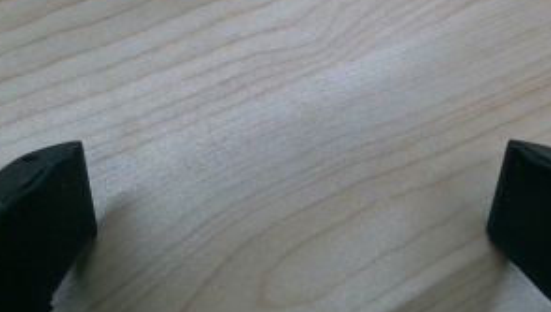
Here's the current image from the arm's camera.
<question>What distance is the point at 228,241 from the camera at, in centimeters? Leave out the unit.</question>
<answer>9.9</answer>
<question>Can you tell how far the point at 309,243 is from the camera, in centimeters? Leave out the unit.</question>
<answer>9.9</answer>
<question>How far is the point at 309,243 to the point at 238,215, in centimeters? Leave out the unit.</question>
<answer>1.9</answer>
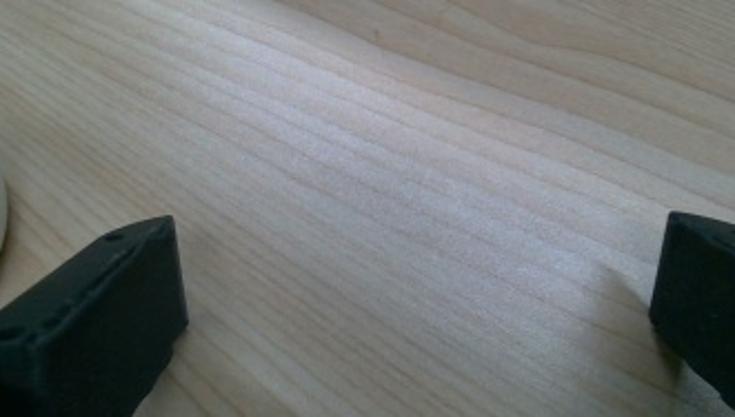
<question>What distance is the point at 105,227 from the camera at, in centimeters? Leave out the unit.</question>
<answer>10.7</answer>
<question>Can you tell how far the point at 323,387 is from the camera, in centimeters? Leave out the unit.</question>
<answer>9.2</answer>
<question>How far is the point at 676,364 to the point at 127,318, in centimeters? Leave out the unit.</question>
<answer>9.7</answer>
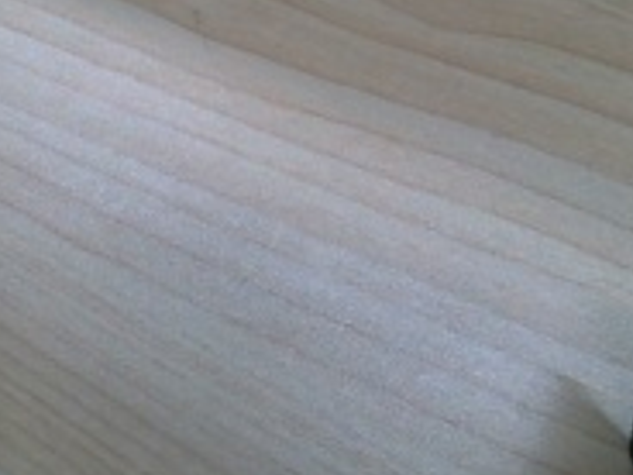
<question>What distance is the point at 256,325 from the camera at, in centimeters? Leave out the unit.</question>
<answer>10.4</answer>
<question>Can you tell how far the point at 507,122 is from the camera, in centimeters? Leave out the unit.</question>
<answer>12.7</answer>
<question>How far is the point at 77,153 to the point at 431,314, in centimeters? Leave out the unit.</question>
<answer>5.9</answer>
